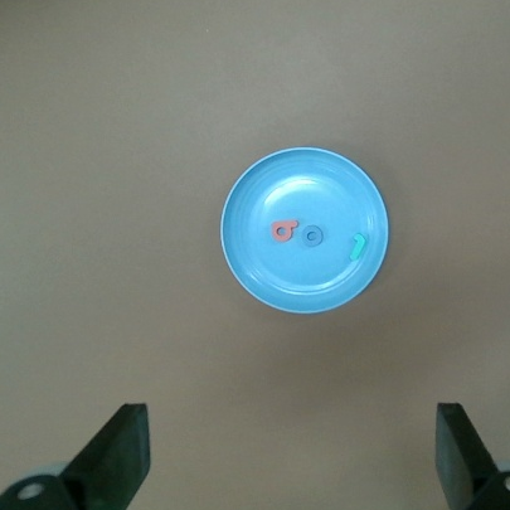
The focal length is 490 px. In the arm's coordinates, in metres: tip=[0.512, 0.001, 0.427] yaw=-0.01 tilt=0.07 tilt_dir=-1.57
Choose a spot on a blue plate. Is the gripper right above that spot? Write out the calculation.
Blue plate: pixel (305, 218)
Going straight down, the gripper lands at: (316, 224)
Error right in the image ~ -0.013 m
Error up in the image ~ 0.008 m
Image right, in the arm's axes = (cos(yaw), sin(yaw)) = (cos(-0.01), sin(-0.01)) = (1.000, -0.010)
Image up, in the arm's axes = (-sin(yaw), cos(yaw)) = (0.010, 1.000)
Move = error right * image right + error up * image up = -0.013 * (1.000, -0.010) + 0.008 * (0.010, 1.000) = (-0.013, 0.008) m
New position = tip + move = (0.512, 0.001) + (-0.013, 0.008) = (0.499, 0.009) m
Distance to move = sqrt((-0.013)**2 + 0.008**2) = 0.015 m
Lined up (within 0.02 m)? 0.015 < 0.02, so yes
